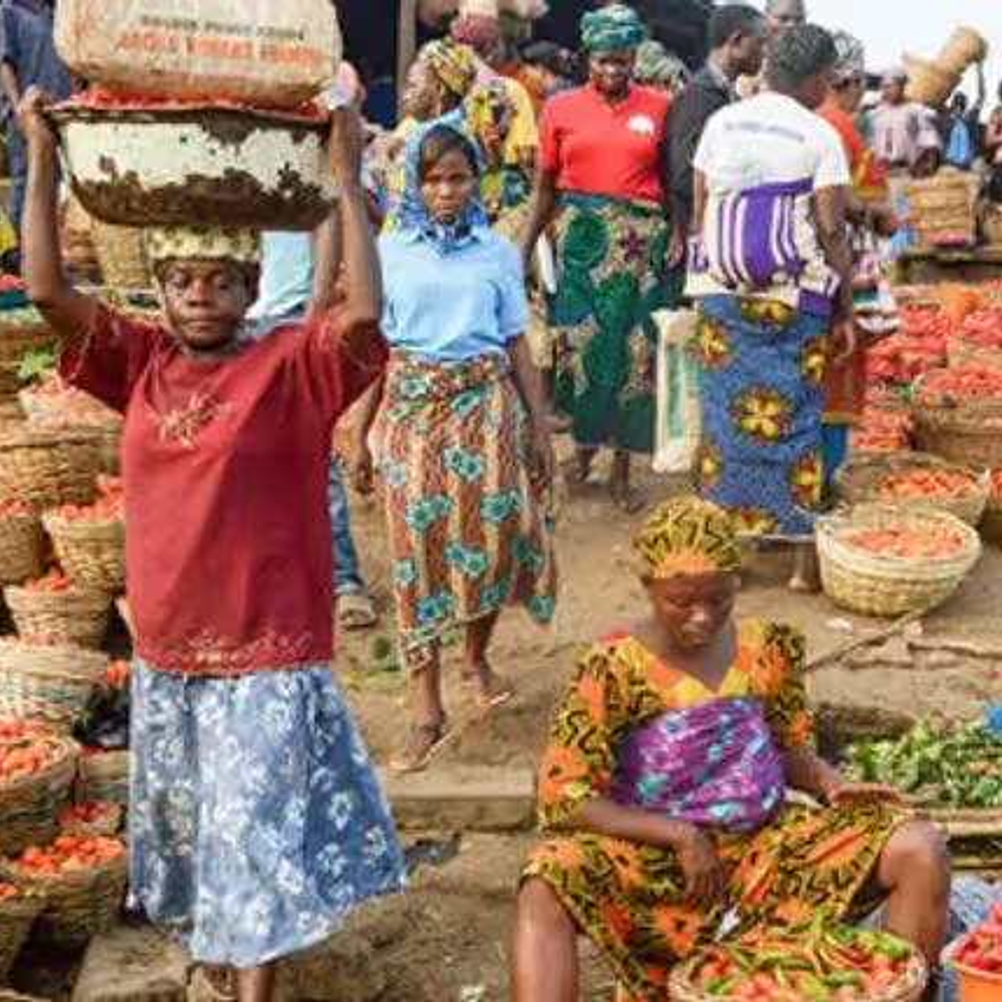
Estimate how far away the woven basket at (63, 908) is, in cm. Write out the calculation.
Edges: (0, 874), (127, 874)
True span ≈ 31.5 cm
Span in pixels = 127 − 0 = 127 px
Focal length ≈ 2010 px
Depth = focal length × true span ÷ span in pixels = 2010 × 31.5 ÷ 127 = 498.5 cm
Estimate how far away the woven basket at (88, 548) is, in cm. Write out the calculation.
Edges: (74, 506), (74, 580)
True span ≈ 24.8 cm
Span in pixels = 580 − 506 = 74 px
Depth = focal length × true span ÷ span in pixels = 2010 × 24.8 ÷ 74 = 673.6 cm
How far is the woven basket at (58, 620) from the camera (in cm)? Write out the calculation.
Edges: (3, 600), (112, 615)
True span ≈ 36.7 cm
Span in pixels = √((112 − 3)² + (615 − 600)²) = 110 px
Depth = focal length × true span ÷ span in pixels = 2010 × 36.7 ÷ 110 = 670.6 cm
